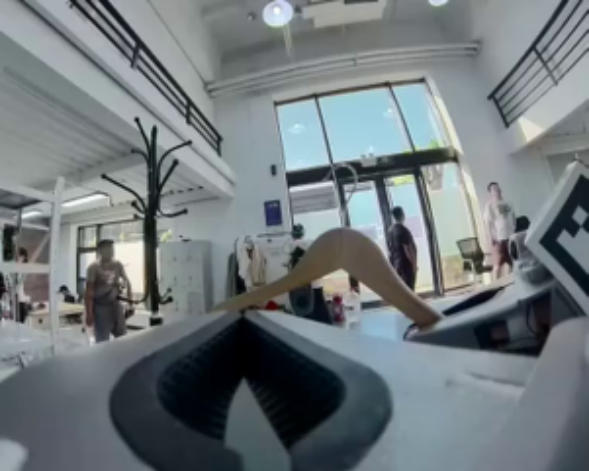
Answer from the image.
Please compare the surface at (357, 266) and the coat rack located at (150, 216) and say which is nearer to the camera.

the surface at (357, 266)

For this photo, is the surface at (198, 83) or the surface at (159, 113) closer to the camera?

the surface at (159, 113)

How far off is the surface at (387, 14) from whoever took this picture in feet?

11.4 feet

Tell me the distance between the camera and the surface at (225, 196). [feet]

13.0 feet

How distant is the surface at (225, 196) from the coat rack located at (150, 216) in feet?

11.1 feet

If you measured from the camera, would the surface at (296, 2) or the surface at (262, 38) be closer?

the surface at (296, 2)

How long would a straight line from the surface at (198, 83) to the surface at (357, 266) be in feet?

15.1 feet

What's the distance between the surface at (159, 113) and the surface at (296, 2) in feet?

11.4 feet

